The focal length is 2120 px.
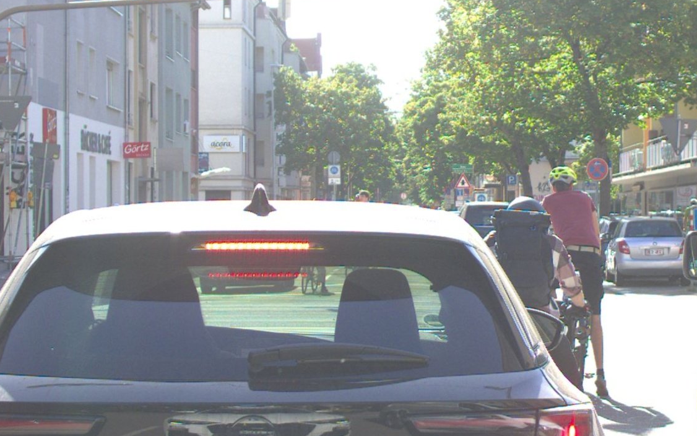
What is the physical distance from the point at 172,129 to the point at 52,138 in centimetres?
2466

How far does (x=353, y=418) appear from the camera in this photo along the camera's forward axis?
4.65 m

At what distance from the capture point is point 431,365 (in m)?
4.93

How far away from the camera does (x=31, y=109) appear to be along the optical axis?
40228 millimetres

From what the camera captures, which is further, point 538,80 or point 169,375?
point 538,80

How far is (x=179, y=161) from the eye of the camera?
71.4 m

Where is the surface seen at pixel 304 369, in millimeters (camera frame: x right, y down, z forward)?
(-96, 332, 4678)

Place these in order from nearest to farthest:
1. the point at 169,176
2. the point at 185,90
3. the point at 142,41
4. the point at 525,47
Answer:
the point at 525,47 → the point at 142,41 → the point at 169,176 → the point at 185,90

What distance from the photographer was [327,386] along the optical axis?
477 cm

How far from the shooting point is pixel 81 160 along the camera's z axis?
5182 centimetres

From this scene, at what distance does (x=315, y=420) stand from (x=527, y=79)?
5508 centimetres

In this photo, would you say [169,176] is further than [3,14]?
Yes

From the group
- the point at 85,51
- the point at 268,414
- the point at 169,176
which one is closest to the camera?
the point at 268,414

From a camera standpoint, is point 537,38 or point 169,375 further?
point 537,38

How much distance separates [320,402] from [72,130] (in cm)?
4506

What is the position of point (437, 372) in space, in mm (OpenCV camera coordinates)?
(202, 346, 4774)

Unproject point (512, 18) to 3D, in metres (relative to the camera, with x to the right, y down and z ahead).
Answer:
(4.26, -5.17, 55.19)

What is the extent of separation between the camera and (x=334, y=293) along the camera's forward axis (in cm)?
493

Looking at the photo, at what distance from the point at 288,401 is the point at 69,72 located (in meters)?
45.9

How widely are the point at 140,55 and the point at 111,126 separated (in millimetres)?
6645

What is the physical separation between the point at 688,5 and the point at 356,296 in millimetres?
49113

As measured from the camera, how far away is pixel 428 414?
15.4 feet

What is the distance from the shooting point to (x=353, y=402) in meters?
4.70
